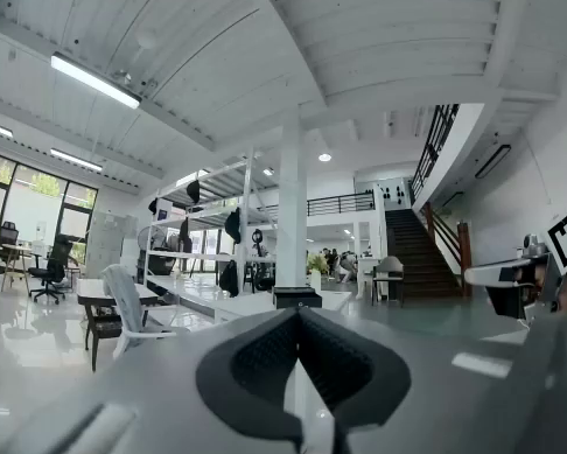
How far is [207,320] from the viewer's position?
228.0cm

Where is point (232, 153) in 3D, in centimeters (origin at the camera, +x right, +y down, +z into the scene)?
(-82.1, -116.9, 265.3)

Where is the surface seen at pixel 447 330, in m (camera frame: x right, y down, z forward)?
(1.708, 1.125, 1.256)

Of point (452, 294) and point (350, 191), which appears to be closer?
point (452, 294)

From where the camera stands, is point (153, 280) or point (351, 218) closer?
point (153, 280)

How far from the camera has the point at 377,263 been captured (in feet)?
9.872

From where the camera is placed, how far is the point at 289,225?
5.580ft

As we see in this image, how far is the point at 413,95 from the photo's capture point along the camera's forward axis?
1.337 m

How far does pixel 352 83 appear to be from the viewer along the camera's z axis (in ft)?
5.221

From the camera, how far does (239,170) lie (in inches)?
67.73

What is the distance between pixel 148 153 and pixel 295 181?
3251 mm

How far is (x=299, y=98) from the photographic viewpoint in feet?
6.280

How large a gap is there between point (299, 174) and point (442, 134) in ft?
12.448

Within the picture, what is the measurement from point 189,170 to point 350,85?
3.037 metres

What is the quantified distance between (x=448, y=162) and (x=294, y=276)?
11.805 ft

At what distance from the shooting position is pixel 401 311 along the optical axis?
2094 mm

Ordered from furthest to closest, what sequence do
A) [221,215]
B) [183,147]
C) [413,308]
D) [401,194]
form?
[401,194] → [183,147] → [413,308] → [221,215]

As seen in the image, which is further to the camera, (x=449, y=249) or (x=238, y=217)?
(x=449, y=249)

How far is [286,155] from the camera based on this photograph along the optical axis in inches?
75.02

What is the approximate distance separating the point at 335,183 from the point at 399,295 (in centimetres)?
596.9

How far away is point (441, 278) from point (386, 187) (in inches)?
187.83

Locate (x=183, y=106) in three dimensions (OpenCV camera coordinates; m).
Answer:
(-1.393, -1.630, 1.975)

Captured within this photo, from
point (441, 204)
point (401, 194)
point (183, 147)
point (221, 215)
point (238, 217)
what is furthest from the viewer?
point (401, 194)
